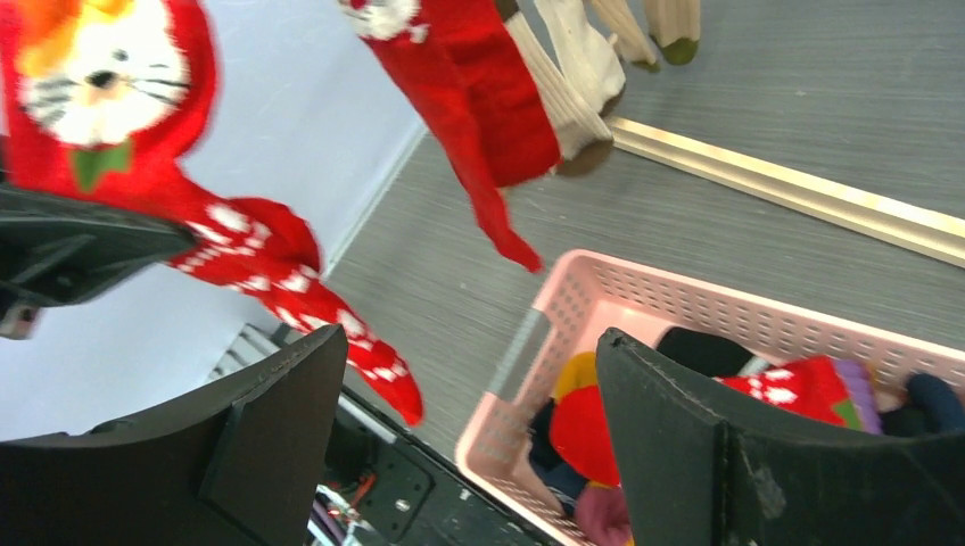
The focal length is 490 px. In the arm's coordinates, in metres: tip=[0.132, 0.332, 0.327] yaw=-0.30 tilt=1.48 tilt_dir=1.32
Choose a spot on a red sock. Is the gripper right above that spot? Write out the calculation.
Red sock: pixel (105, 124)
Where the gripper would land: (659, 500)
Error right in the image ≈ -0.107 m
Error up in the image ≈ 0.076 m
Image right, in the arm's axes = (cos(yaw), sin(yaw)) = (cos(-0.30), sin(-0.30)) = (0.955, -0.296)
Image up, in the arm's axes = (-sin(yaw), cos(yaw)) = (0.296, 0.955)
Move = error right × image right + error up × image up = -0.107 × (0.955, -0.296) + 0.076 × (0.296, 0.955) = (-0.080, 0.104) m
Goal = tip + move = (0.132, 0.332) + (-0.080, 0.104) = (0.052, 0.436) m
Length of the move = √((-0.080)² + 0.104²) = 0.131 m
Lined up (within 0.02 m)? 0.131 ≥ 0.02, so no
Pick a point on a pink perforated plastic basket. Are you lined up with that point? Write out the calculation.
Pink perforated plastic basket: pixel (601, 292)
Where the gripper would land: (659, 500)
Error right in the image ≈ -0.014 m
Error up in the image ≈ 0.180 m
Image right, in the arm's axes = (cos(yaw), sin(yaw)) = (cos(-0.30), sin(-0.30)) = (0.955, -0.296)
Image up, in the arm's axes = (-sin(yaw), cos(yaw)) = (0.296, 0.955)
Move = error right × image right + error up × image up = -0.014 × (0.955, -0.296) + 0.180 × (0.296, 0.955) = (0.040, 0.176) m
Goal = tip + move = (0.132, 0.332) + (0.040, 0.176) = (0.172, 0.508) m
Length of the move = √(0.040² + 0.176²) = 0.180 m
Lined up (within 0.02 m)? 0.180 ≥ 0.02, so no
